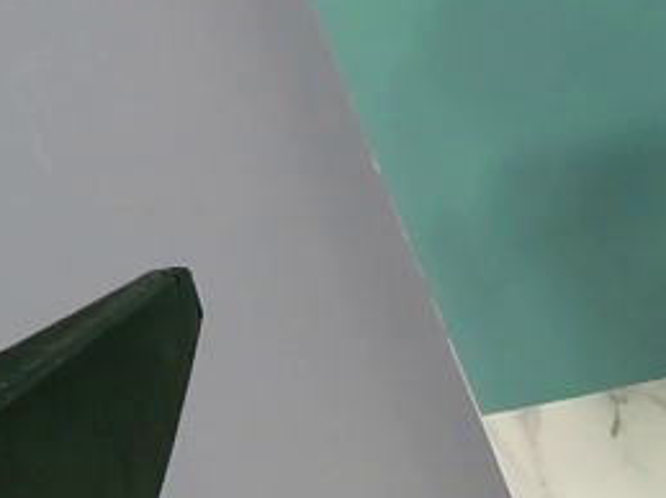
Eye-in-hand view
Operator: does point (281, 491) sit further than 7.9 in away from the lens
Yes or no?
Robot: yes
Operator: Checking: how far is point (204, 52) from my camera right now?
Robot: Close to 32 cm.
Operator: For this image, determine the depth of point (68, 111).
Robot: Looks like 31 cm.
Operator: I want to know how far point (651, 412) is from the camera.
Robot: 18 cm, roughly.
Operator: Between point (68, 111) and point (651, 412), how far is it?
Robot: roughly 20 cm
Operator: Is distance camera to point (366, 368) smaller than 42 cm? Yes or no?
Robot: yes
